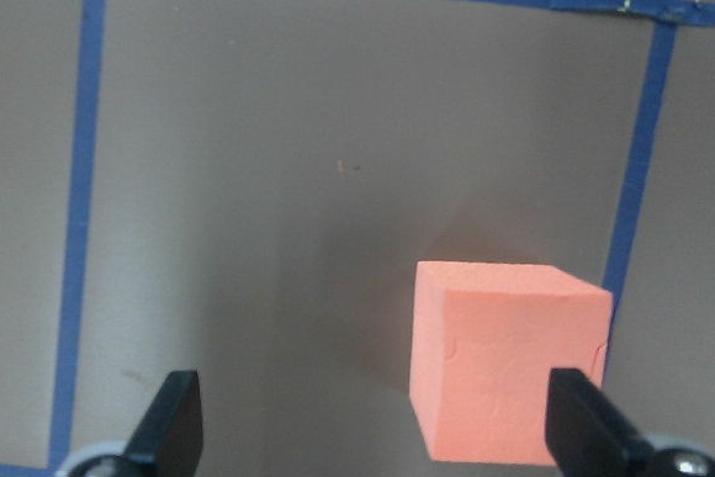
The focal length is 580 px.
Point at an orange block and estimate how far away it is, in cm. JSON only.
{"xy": [494, 323], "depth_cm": 20.0}
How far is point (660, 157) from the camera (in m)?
0.251
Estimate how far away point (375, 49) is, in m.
0.245
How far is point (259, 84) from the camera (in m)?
0.248
